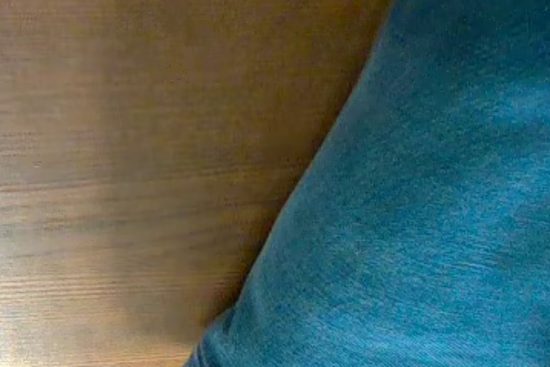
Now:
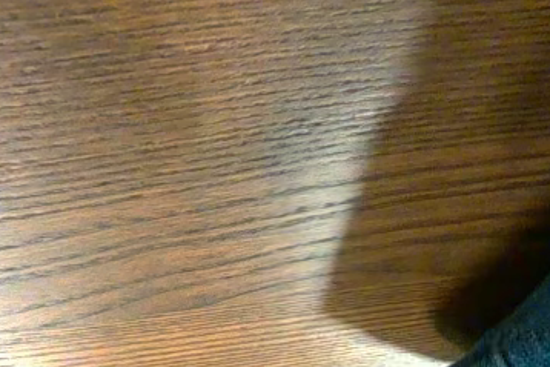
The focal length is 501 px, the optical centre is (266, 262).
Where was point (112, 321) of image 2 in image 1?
[205, 257]
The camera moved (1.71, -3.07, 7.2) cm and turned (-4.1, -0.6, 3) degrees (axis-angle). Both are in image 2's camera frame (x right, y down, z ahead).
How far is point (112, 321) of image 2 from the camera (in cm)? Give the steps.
Same point in image 1: (205, 257)
Lens distortion: small
Without the rotation = (205, 257) rotated by (4.1, 0.6, -3) degrees = (209, 224)
Shift in x = 209 - 112 = 97 px
Pixels from centre = 209 - 266 = -57 px
Depth = (focal length * move right - pixels from centre * move ahead) / shift = (501 * 1.71 - (-57) * 7.2) / 97 = (856.71 - (-410.4)) / 97 = 1267.11 / 97 = 13.1 cm
